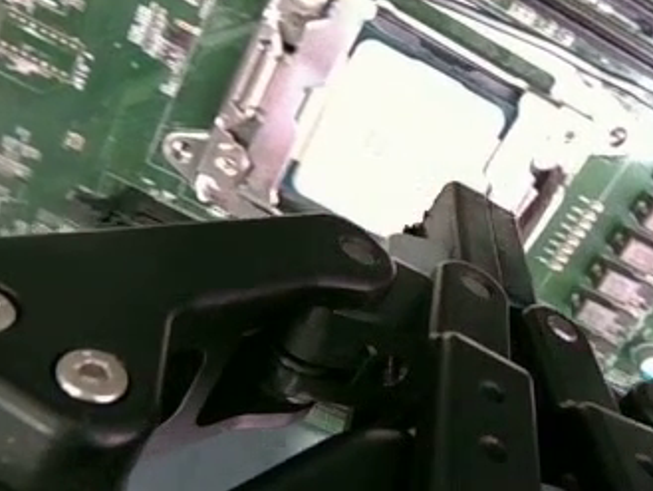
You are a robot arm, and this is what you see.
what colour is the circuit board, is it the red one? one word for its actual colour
Green
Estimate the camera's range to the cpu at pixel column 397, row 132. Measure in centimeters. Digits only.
19.0
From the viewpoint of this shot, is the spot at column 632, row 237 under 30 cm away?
yes
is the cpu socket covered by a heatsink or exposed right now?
It's exposed, with no heatsink on it.
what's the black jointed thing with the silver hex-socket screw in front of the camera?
That's part of the robot's gripper.
